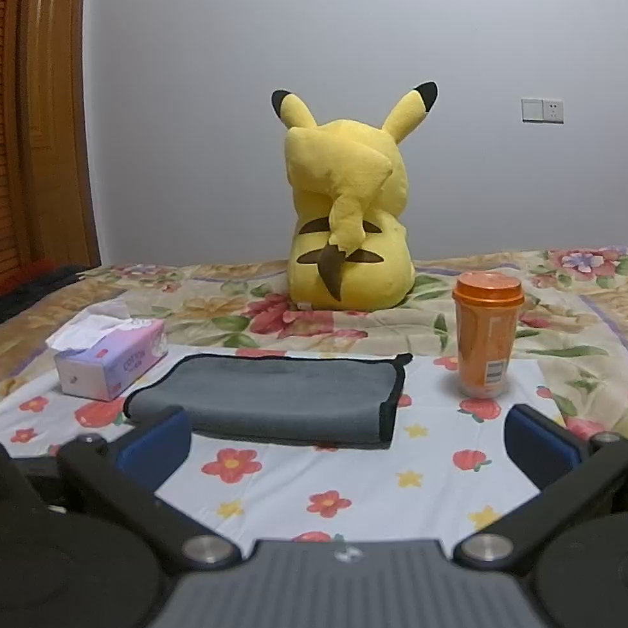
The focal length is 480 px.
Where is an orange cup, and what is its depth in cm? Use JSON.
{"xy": [488, 301], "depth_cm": 48.8}
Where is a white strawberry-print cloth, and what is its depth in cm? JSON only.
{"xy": [445, 477], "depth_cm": 39.9}
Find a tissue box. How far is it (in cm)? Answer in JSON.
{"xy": [103, 370], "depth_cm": 52.1}
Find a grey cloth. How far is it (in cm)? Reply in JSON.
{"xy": [249, 399], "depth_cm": 51.1}
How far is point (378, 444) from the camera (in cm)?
45.5
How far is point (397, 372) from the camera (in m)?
0.57
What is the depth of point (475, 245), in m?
1.84
